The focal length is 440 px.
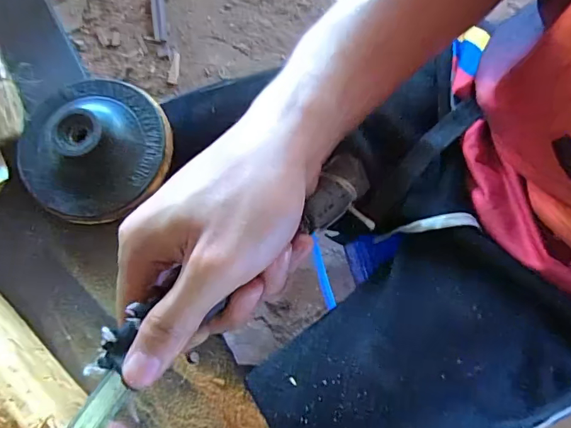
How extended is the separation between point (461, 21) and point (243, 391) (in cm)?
26.3

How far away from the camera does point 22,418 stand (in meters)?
0.20

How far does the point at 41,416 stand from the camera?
0.20 m

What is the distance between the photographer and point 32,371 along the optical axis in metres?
0.22

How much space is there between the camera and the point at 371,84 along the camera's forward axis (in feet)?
0.78

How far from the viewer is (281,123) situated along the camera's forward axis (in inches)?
7.70

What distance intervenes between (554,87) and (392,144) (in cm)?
19.6

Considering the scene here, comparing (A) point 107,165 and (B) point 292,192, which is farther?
(A) point 107,165

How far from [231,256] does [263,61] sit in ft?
3.37

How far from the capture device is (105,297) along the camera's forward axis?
25.7 centimetres

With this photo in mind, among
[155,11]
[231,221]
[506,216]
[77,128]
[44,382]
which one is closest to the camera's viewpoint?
[231,221]

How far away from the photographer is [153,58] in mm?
1129

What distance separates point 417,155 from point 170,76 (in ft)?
2.80

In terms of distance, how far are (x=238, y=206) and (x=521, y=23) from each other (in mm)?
372

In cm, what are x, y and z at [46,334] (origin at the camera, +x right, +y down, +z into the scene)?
(-13.8, 7.0, 25.3)

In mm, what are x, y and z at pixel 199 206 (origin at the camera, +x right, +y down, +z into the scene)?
(-36, -3, 184)

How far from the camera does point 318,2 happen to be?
3.815ft

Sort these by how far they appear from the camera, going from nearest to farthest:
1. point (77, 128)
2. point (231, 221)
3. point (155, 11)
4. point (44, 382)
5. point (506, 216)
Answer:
point (231, 221) < point (44, 382) < point (77, 128) < point (506, 216) < point (155, 11)

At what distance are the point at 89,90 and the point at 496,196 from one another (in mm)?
347

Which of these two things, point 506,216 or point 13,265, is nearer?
point 13,265

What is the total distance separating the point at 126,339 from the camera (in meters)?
0.20

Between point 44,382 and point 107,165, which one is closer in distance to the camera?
point 44,382

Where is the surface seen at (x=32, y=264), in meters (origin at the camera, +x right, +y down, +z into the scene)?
(-0.152, 0.030, 0.263)
